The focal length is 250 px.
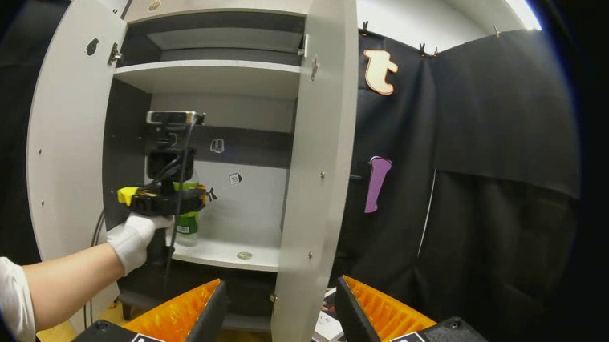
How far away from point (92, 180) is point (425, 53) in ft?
5.429

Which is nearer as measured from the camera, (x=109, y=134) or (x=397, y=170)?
(x=109, y=134)

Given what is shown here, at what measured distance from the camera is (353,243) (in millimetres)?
1093

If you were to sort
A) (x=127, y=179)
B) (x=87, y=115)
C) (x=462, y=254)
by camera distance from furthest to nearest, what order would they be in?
(x=462, y=254) → (x=127, y=179) → (x=87, y=115)

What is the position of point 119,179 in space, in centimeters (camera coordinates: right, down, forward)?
(-51.1, 0.9, 53.2)

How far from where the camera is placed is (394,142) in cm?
110.1

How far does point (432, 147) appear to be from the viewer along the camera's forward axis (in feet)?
3.723

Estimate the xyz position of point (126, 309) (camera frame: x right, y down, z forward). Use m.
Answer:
(-0.497, 0.432, 0.424)

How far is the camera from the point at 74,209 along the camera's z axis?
32.2 centimetres

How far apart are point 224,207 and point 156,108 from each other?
1.444 feet

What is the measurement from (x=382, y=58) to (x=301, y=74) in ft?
2.831

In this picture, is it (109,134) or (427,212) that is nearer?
(109,134)

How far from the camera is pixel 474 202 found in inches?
33.73

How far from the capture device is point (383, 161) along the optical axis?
1.093 m

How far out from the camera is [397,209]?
3.695ft

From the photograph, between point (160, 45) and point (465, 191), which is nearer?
point (160, 45)

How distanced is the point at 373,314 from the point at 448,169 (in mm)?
1174

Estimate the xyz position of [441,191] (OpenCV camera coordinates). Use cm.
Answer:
(70.4, 9.2, 107.6)

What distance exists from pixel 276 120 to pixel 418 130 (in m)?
0.780

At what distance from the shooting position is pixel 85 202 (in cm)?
36.8

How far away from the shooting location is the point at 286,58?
742 mm

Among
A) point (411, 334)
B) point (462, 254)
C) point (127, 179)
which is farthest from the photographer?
point (462, 254)

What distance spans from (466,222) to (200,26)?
130.0 cm
